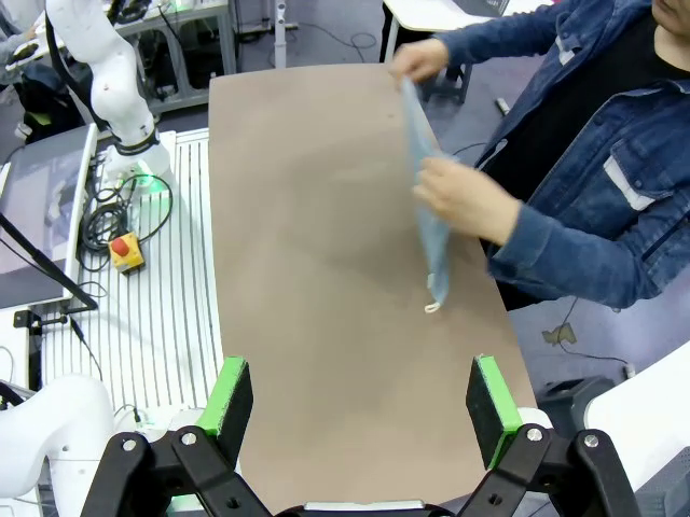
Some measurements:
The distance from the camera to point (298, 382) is 70.6 cm.
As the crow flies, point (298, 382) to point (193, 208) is 58.3 cm.
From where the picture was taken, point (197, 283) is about 91.6 cm away.
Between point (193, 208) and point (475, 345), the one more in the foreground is point (475, 345).
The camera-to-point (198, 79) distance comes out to 206.6 cm.
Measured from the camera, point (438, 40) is 69.0 cm away.
